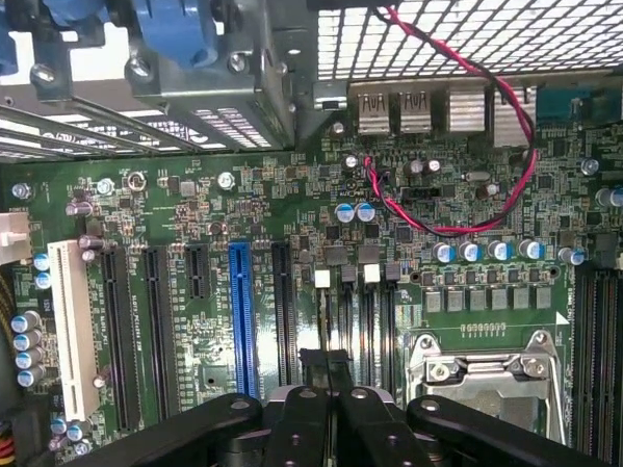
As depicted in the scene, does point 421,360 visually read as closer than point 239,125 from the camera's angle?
No

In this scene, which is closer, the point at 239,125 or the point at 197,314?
the point at 239,125

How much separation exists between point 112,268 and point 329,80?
5.17 inches

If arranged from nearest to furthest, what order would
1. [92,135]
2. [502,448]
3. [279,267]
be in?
1. [502,448]
2. [92,135]
3. [279,267]

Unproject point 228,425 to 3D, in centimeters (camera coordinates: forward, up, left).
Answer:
(9.2, -4.4, 1.9)

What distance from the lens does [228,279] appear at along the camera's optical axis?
7.86 inches

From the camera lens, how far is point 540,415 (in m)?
0.20

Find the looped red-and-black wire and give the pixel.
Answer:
(519, 187)

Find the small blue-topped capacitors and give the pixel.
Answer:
(498, 251)

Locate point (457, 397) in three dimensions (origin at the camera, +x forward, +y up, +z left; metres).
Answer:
(0.196, -0.079, -0.070)

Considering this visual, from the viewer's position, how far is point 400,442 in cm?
8.2

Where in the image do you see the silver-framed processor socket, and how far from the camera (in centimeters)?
[486, 372], 19.6 centimeters

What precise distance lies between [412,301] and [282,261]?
0.07 meters

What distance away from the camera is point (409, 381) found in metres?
0.20

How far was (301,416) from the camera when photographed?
0.310 feet

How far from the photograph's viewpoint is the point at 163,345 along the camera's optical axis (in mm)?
202

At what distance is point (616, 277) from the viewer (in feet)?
0.63

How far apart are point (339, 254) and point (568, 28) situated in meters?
0.12

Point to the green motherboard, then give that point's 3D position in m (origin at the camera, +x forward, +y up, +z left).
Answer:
(289,201), at (0.196, 0.015, 0.010)

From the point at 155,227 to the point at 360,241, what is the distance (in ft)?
0.33

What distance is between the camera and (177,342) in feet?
0.67
